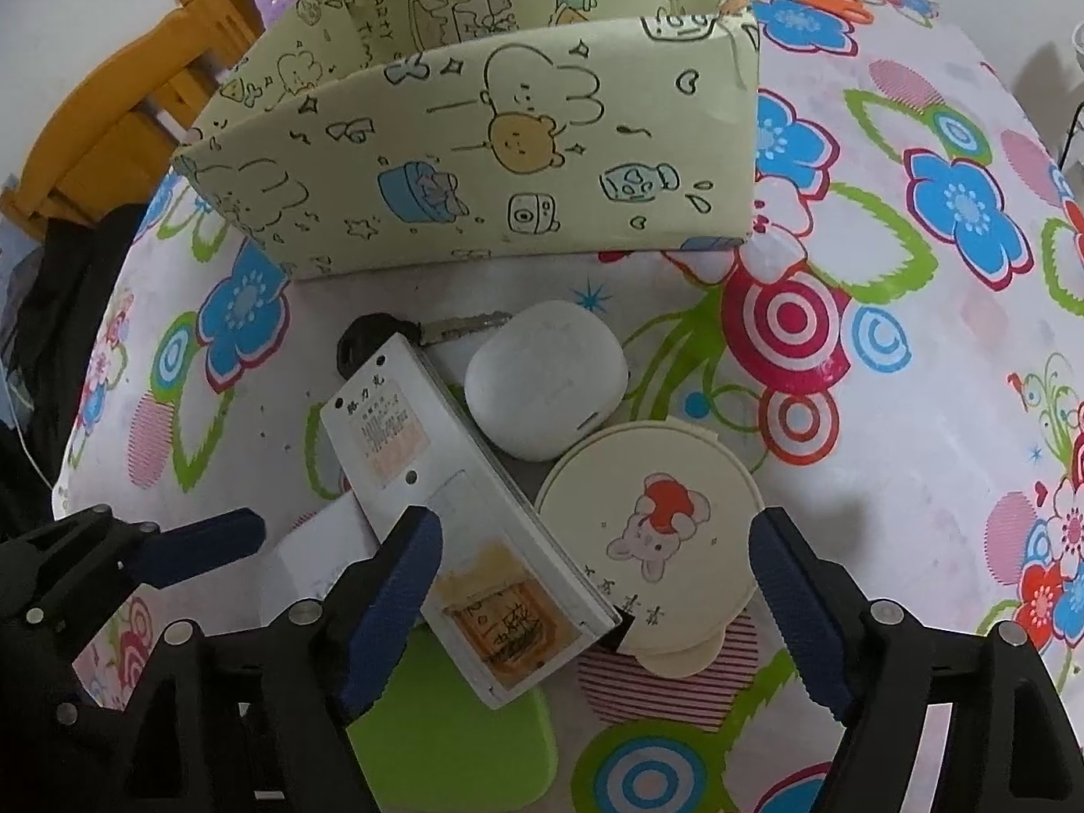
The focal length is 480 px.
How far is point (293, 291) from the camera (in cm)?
20.0
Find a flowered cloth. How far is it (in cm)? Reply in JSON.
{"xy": [949, 399], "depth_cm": 14.9}
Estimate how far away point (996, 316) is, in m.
0.156
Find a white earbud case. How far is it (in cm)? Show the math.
Pixel: (547, 388)
Edge pixels: (503, 325), (587, 434)
Size in pixels = sqrt((587 - 503)^2 + (434 - 325)^2) = 138 px
Physical size: about 4.6 cm
Distance from the camera = focal length * physical size / size in pixels = 480 * 4.6 / 138 = 16.0 cm
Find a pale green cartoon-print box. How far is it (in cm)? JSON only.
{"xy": [473, 164], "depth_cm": 12.9}
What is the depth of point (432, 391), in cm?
14.8
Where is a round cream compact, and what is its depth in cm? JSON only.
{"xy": [644, 524], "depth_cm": 14.3}
